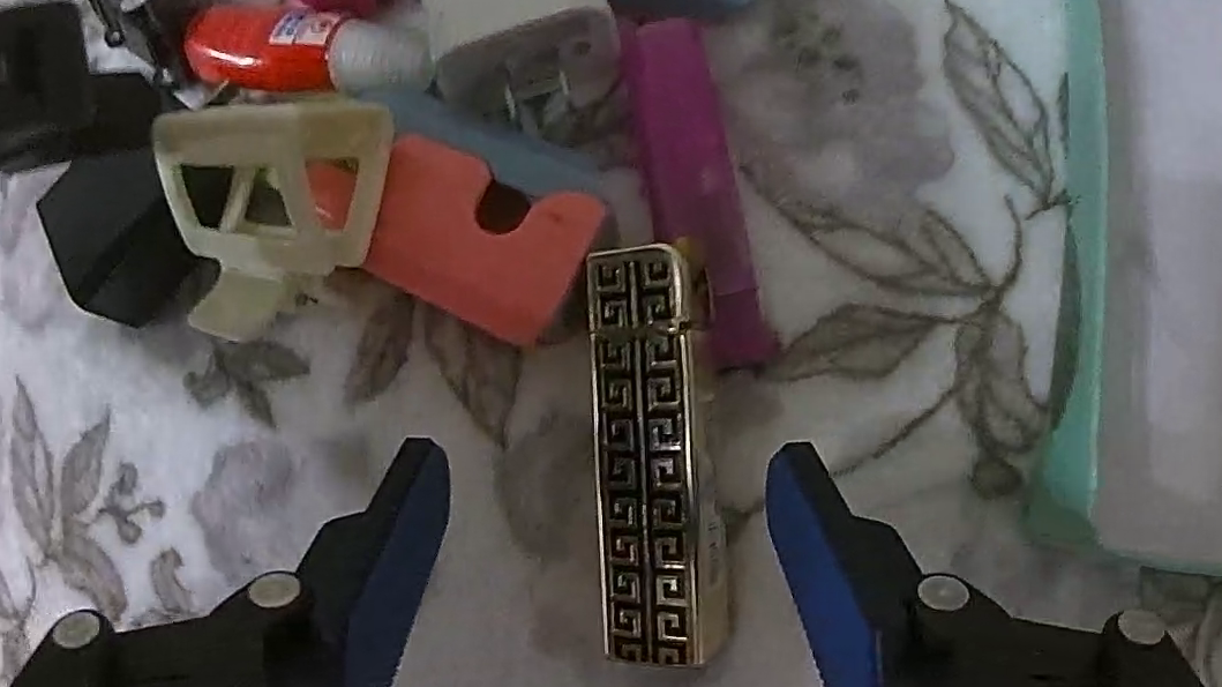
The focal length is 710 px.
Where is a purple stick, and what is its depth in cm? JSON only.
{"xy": [694, 170], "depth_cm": 15.0}
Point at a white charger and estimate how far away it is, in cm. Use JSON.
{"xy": [515, 8], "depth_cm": 14.6}
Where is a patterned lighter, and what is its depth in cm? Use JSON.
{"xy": [656, 464], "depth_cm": 12.3}
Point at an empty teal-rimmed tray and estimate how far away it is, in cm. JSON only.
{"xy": [1080, 147], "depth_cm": 13.2}
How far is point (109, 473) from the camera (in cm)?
15.6
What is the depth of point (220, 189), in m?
0.146
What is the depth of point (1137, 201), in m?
0.140
